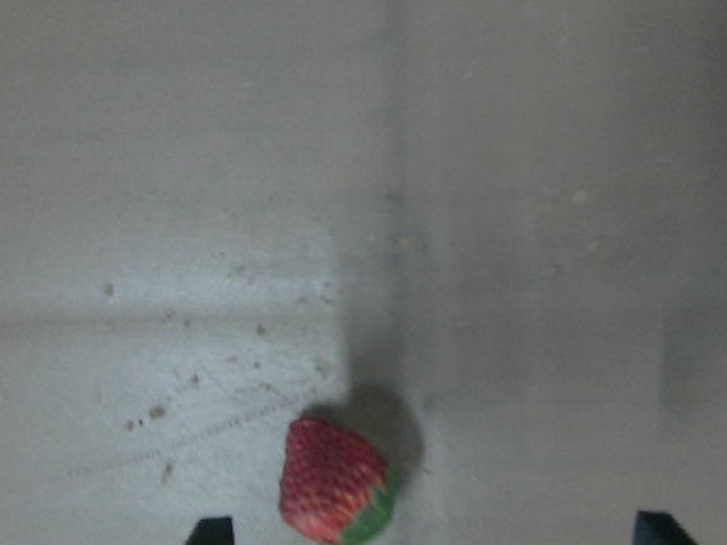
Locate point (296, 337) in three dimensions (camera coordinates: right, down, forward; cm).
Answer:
(-1.9, 1.9, 19.0)

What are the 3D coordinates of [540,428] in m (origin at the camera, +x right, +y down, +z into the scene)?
(0.052, 0.046, 0.187)

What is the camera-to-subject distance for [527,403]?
0.612 feet

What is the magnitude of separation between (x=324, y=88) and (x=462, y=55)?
1.52 inches

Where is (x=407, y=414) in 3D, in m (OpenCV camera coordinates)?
(0.013, 0.042, 0.190)

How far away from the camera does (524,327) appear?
0.184m

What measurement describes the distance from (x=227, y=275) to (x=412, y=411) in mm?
67

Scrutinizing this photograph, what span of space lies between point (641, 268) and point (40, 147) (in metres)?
0.175

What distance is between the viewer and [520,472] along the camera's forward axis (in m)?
0.189

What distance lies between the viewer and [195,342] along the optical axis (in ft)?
0.635

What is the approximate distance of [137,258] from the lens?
19.2 cm

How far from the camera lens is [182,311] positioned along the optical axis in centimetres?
19.3

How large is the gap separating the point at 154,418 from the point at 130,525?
36 millimetres

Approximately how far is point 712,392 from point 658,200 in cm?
5.7

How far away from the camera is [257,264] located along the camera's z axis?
18.9 cm

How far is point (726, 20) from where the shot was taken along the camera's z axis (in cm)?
17.0

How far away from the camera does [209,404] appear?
0.195 meters

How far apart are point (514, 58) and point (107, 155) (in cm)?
11.8
